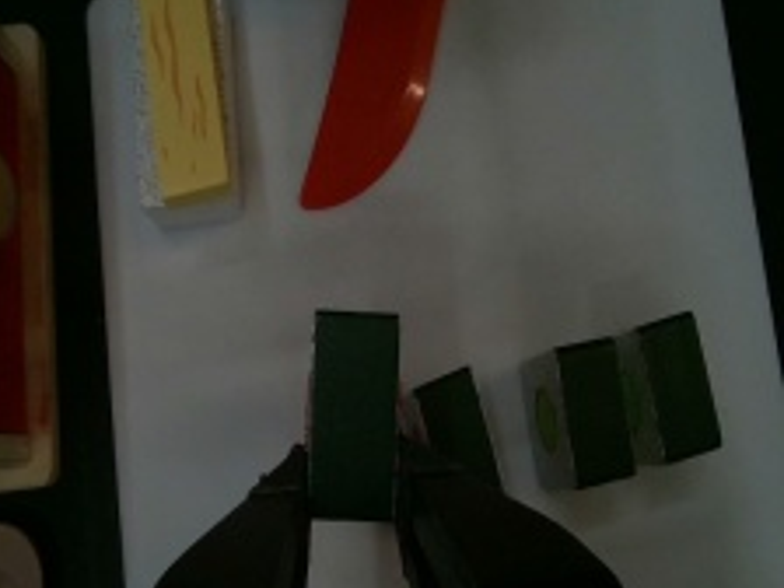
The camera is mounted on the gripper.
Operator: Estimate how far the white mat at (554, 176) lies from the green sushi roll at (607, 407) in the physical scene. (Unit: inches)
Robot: 3.2 inches.
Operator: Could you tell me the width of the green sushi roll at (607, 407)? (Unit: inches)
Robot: 1.4 inches.
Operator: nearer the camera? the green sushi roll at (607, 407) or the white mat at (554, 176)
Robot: The green sushi roll.
